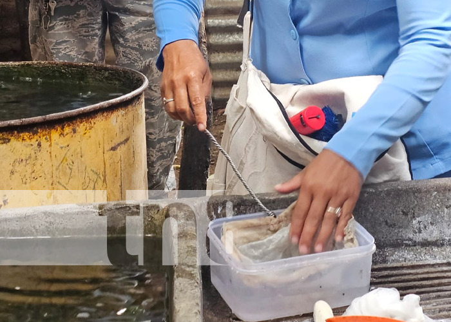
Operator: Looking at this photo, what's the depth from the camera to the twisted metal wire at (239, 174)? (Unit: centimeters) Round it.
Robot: Around 134 centimeters.
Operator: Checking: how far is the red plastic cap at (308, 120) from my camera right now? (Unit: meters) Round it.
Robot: Around 1.32 meters.
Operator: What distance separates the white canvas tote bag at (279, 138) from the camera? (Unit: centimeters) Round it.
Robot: Around 133 centimeters.
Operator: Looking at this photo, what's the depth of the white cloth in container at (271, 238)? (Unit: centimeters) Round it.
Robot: Around 124 centimeters.
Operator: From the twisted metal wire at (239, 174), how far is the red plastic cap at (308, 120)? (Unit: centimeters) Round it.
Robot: Around 14 centimeters.
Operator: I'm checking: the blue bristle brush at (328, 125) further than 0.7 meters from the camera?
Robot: Yes.
